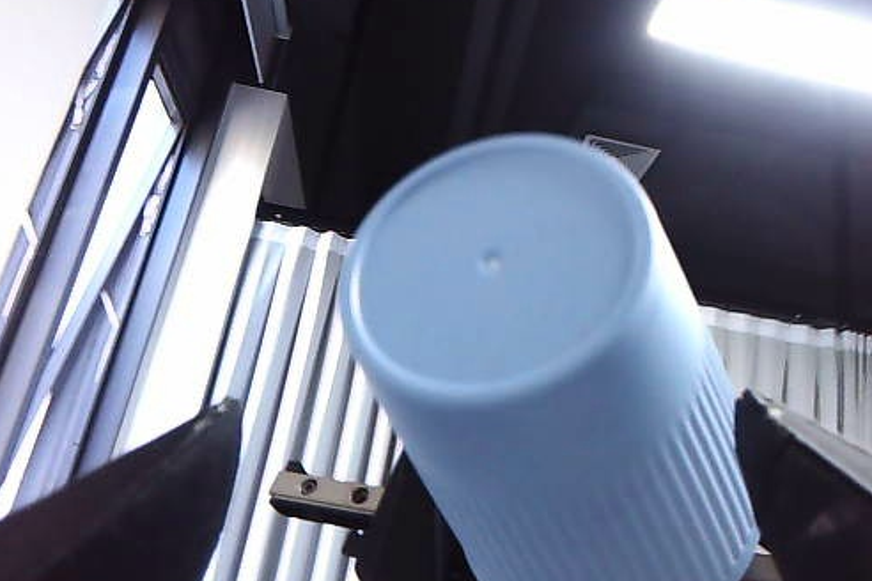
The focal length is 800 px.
up/down move to align with the blue ribbed cup near (534, 346) (tool frame): 0.01 m up.
